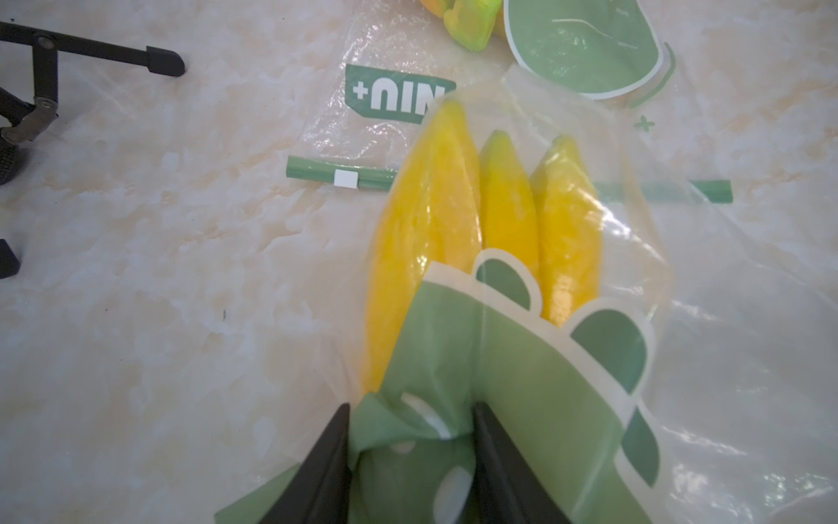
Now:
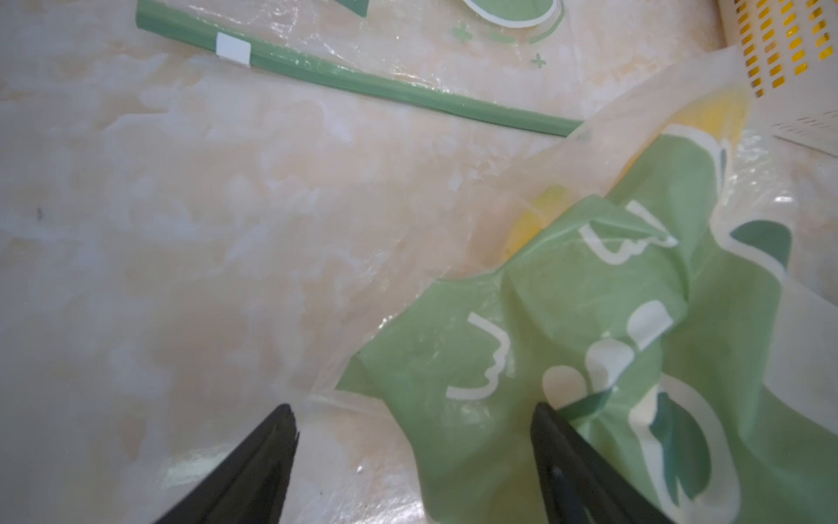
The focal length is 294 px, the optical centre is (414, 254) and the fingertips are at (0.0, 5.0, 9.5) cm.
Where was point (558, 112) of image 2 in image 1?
[680, 174]
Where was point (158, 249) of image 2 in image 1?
[288, 340]
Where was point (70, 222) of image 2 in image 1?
[240, 320]
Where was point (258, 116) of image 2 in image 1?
[362, 226]
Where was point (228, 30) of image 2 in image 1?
[344, 166]
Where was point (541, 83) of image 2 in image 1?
[652, 146]
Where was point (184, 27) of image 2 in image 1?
[314, 170]
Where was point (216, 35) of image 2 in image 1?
[334, 171]
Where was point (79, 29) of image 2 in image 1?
[255, 183]
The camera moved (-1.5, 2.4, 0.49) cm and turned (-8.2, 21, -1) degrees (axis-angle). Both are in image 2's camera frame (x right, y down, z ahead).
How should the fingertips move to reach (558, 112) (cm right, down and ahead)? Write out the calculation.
Match in image 1: (680, 174)
Lens distortion: small, but non-square pixels can throw off triangulation
Depth by eye ≈ 21.0 cm
Right of the camera ≈ 10.3 cm
Down from the camera ≈ -9.5 cm
Offset = (right, down, depth) − fingertips = (10.3, -9.5, 21.0) − (0.0, 5.0, 9.5) = (10.3, -14.5, 11.5) cm
Between the fingers? no
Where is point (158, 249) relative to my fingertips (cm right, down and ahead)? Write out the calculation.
Match in image 1: (288, 340)
Lens distortion: small, but non-square pixels can throw off triangulation
Depth by eye ≈ 12.7 cm
Right of the camera = (x − centre x) × depth / focal length = (158 − 414) × 12.7 / 294 = -11.1 cm
Down from the camera = (y − centre y) × depth / focal length = (249 − 254) × 12.7 / 294 = -0.2 cm
Offset = (right, down, depth) − fingertips = (-11.1, -0.2, 12.7) − (0.0, 5.0, 9.5) = (-11.1, -5.2, 3.2) cm
Between the fingers? no
